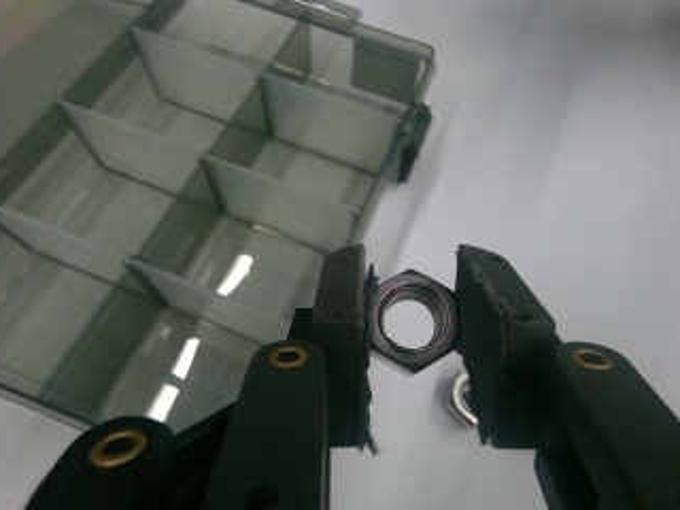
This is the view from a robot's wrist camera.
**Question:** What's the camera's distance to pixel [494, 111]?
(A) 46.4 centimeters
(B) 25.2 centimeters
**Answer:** B

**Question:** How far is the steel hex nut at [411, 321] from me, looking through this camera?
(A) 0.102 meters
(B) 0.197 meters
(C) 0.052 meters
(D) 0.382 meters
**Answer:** B

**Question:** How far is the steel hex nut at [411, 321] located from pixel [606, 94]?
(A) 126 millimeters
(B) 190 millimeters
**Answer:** B

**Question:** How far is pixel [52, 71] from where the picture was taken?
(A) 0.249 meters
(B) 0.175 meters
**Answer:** A

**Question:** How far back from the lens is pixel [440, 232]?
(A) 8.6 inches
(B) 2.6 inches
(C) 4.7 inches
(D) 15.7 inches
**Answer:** A

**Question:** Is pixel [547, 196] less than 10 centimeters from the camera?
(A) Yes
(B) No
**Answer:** B

